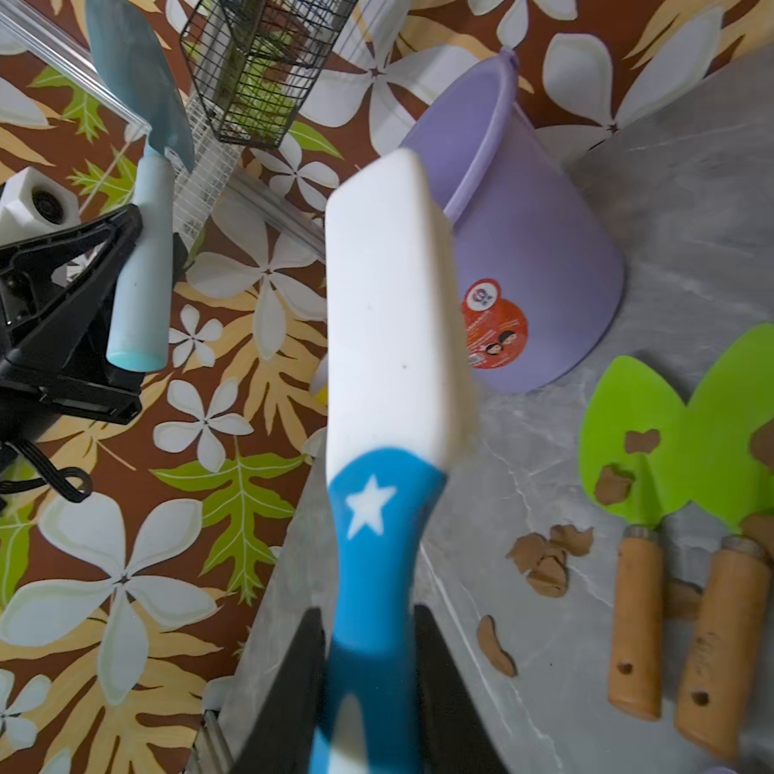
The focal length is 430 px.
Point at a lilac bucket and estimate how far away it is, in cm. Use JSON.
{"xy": [538, 253], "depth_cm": 29.9}
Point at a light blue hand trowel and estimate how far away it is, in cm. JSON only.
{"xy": [129, 60], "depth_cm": 20.6}
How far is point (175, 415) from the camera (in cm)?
66.8
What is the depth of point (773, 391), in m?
0.23
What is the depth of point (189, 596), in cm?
65.0
